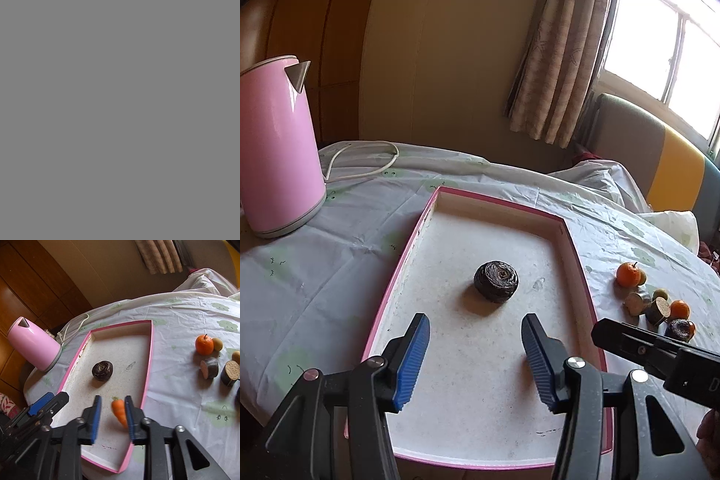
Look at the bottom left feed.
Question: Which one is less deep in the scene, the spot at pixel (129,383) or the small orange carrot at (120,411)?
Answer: That's the small orange carrot at (120,411).

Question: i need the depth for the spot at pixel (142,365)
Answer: Close to 21 cm.

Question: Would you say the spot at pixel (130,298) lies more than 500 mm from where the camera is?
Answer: Yes

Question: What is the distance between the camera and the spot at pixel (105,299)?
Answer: It's 143 cm away.

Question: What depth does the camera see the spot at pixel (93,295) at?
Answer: The camera is 143 cm from the spot at pixel (93,295).

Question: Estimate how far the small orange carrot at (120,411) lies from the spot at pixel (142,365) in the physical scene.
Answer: Somewhere around 10 cm.

